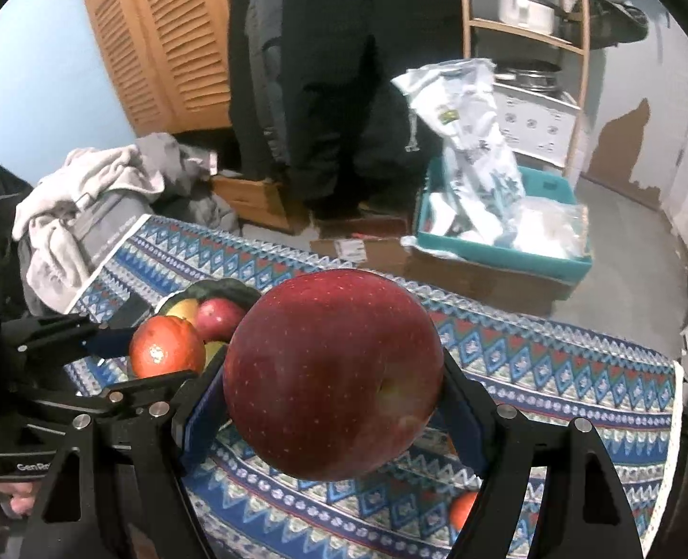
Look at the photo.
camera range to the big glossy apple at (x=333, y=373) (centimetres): 7
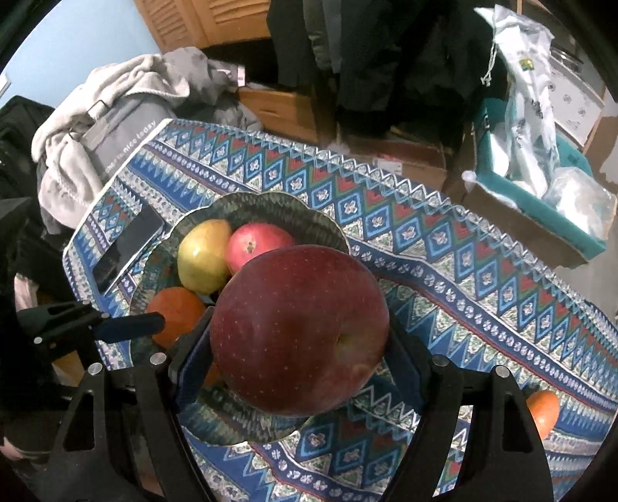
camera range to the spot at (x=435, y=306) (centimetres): 18
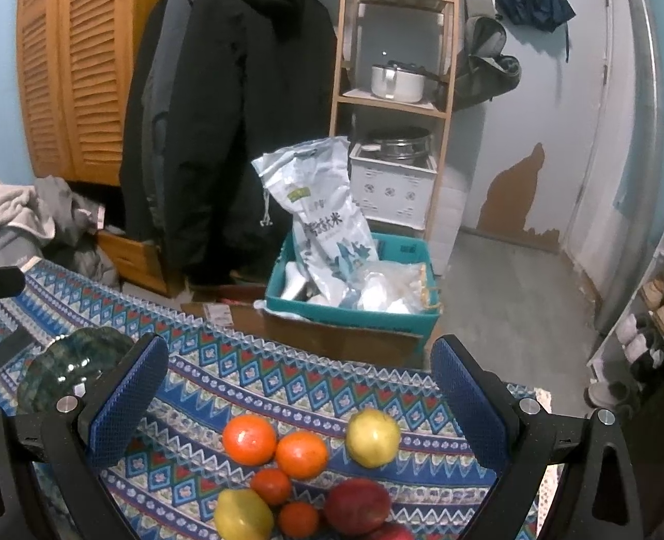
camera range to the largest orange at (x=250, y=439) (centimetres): 33
